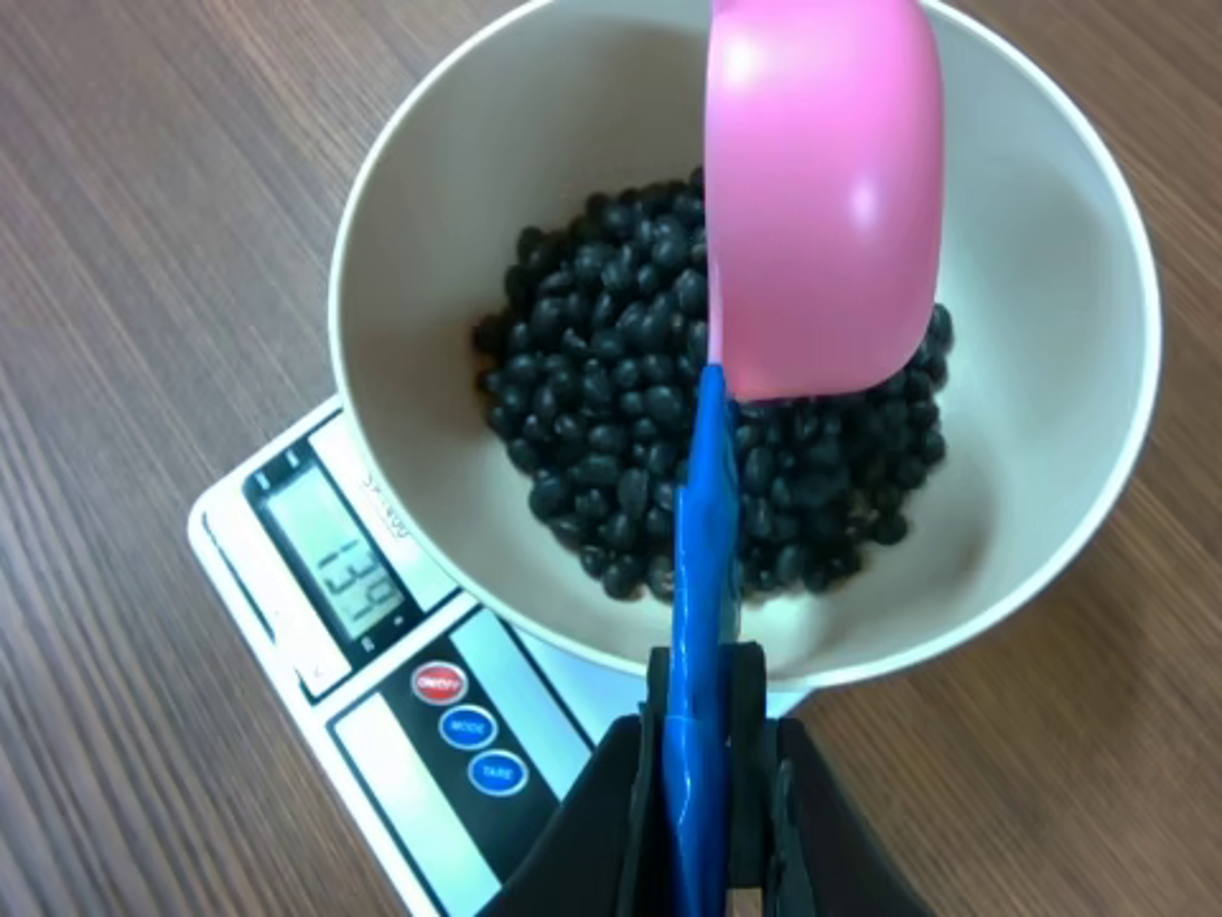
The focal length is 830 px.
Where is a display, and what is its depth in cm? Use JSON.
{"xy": [342, 561], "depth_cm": 23.2}
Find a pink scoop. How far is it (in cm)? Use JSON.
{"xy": [821, 64], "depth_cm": 11.4}
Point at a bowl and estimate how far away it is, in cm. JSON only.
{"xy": [551, 115], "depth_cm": 20.7}
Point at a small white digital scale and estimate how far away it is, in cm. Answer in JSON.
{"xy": [454, 714], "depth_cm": 21.8}
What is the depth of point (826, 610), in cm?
19.7
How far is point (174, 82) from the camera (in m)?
0.307
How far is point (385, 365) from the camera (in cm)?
17.5
